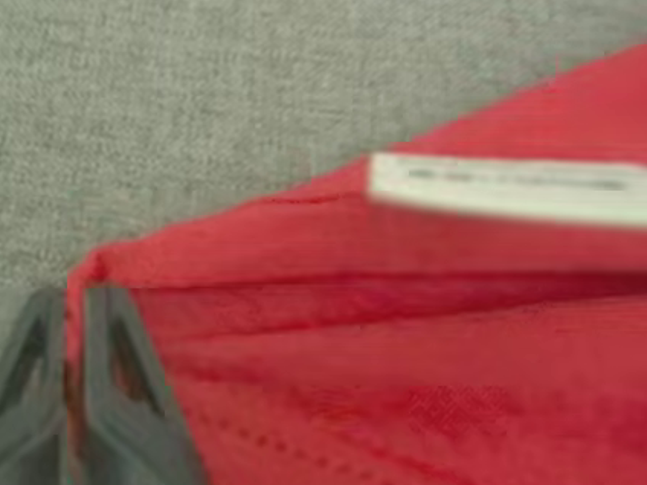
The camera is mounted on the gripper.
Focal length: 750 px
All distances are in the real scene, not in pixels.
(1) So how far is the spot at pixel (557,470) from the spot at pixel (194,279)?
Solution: Estimated: 1.9 inches.
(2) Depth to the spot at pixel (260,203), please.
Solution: About 4.3 inches from the camera.
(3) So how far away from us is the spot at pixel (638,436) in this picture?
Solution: Around 4.2 inches.
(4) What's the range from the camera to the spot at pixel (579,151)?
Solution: I'd estimate 4.8 inches.
